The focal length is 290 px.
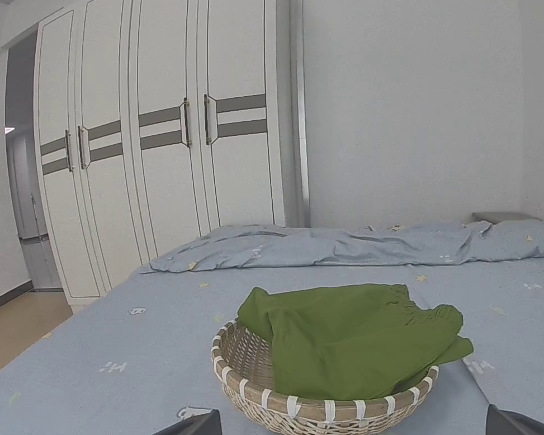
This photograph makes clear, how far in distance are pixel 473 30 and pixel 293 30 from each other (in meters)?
1.198

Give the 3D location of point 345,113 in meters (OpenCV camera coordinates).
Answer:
(0.441, -0.677, 1.797)

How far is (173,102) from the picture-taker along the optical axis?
4.840 ft

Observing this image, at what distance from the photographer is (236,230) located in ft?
4.137

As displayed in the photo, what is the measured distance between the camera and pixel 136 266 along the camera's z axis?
1.669 m

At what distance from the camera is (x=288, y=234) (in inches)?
41.47

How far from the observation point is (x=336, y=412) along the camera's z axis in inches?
7.94

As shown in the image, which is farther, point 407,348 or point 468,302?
point 468,302

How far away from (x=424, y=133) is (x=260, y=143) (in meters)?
1.075

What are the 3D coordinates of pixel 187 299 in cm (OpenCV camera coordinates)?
(-22.6, 20.4, 74.2)

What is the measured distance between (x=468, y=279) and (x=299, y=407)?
64.9 centimetres

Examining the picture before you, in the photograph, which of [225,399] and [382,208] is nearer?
[225,399]

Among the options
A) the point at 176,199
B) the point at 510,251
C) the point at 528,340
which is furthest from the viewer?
the point at 176,199

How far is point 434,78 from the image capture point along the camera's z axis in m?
1.639

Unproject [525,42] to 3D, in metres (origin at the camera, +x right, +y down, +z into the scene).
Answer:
(1.604, -1.332, 1.383)

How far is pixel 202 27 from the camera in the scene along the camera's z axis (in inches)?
54.77

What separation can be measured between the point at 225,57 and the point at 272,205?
2.502ft

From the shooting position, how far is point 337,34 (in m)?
1.732

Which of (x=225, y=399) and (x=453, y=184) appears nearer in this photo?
(x=225, y=399)

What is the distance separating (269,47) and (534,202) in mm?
1838

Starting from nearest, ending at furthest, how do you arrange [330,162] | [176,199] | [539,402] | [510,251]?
[539,402], [510,251], [176,199], [330,162]

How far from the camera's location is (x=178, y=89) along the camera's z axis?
4.791ft

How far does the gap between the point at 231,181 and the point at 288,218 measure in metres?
0.340
